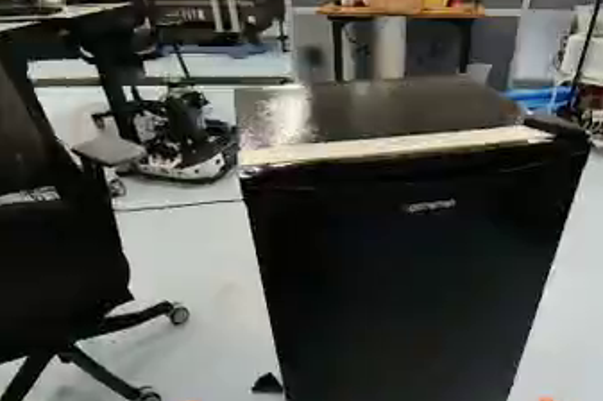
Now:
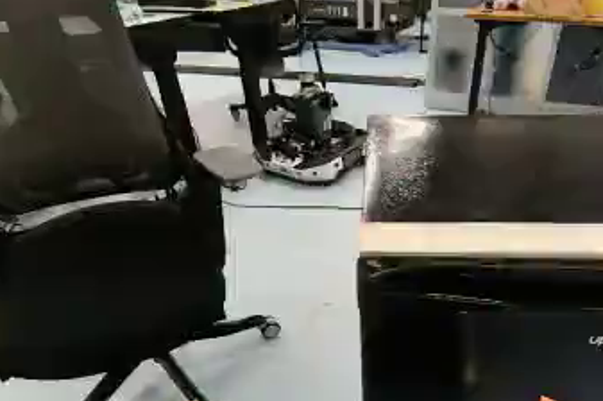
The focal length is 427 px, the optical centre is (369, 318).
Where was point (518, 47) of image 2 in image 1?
[370, 41]
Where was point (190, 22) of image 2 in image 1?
[39, 29]
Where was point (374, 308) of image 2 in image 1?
[263, 205]
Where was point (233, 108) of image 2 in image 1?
[96, 117]
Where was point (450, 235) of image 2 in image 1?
[302, 152]
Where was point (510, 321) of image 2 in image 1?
[351, 202]
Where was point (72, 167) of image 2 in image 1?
out of view
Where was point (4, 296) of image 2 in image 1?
out of view
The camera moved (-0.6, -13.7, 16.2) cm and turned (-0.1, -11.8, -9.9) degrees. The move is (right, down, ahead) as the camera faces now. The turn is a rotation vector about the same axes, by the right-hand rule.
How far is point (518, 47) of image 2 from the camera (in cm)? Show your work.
Same point in image 1: (370, 41)
Lens distortion: small
Without the rotation = (370, 41) rotated by (0.1, 11.8, 9.9) degrees = (509, 43)
Disparity in x = 509 - 518 = -9 px, too small to triangulate
Depth ~ 276.1 cm
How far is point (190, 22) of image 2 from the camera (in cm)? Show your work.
Same point in image 1: (39, 29)
Lens distortion: too large to triangulate
Depth ~ 174.7 cm
